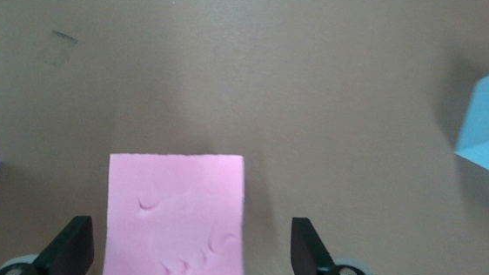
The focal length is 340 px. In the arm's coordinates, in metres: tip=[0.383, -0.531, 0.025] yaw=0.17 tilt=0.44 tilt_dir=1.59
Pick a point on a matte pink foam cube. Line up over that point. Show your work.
Matte pink foam cube: at (173, 231)
Spot straight below the gripper: (192, 236)
Offset right in the image: about -0.008 m
Offset up in the image: about 0.002 m
Image right, in the arm's axes = (cos(yaw), sin(yaw)) = (cos(0.17), sin(0.17)) = (0.986, 0.169)
Image up, in the arm's axes = (-sin(yaw), cos(yaw)) = (-0.169, 0.986)
Move = offset right * image right + offset up * image up = -0.008 * (0.986, 0.169) + 0.002 * (-0.169, 0.986) = (-0.008, 0.001) m
New position = tip + move = (0.383, -0.531) + (-0.008, 0.001) = (0.375, -0.530) m
Distance to move = sqrt((-0.008)^2 + 0.001^2) = 0.008 m
Already lined up (within 0.02 m)? 0.008 < 0.02, so yes
